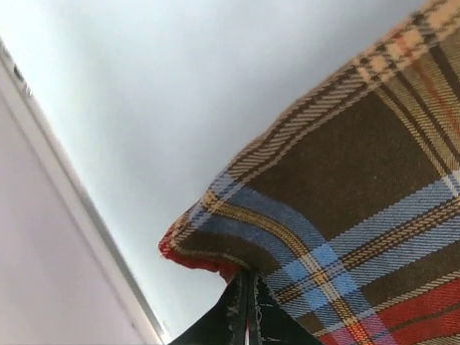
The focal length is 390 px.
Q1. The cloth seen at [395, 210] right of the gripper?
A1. Yes.

